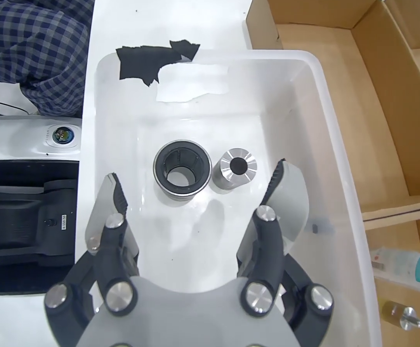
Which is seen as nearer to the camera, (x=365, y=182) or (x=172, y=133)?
(x=172, y=133)

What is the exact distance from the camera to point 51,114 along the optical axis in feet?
1.375

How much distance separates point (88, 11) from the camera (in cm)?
36.9

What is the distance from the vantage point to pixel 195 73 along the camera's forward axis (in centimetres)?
16.8

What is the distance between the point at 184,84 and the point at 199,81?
1.5cm

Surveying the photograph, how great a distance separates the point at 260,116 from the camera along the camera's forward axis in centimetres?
25.3

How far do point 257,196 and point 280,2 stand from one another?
0.286 metres

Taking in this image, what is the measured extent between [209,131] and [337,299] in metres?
0.214

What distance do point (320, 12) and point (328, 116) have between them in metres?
0.257

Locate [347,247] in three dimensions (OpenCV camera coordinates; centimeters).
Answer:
(10.7, 5.7, 14.7)

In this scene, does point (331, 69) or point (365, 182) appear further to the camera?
point (331, 69)

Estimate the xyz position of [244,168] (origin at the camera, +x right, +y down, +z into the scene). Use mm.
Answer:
(33, -5, 188)

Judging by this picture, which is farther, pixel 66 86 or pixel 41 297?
pixel 41 297

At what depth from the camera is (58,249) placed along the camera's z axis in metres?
0.461

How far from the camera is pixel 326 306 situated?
71 mm

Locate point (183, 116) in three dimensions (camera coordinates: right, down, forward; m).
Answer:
(-0.037, -0.074, 0.236)

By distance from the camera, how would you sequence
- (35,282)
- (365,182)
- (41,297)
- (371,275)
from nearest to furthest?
(371,275) → (365,182) → (41,297) → (35,282)

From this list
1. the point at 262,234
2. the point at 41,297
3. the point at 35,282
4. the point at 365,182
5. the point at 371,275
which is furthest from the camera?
the point at 35,282

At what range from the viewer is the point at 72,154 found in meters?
0.422

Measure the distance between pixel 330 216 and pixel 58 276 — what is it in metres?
0.585

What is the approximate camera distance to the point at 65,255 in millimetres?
470

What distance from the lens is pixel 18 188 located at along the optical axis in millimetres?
495

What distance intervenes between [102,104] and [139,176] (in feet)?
0.305
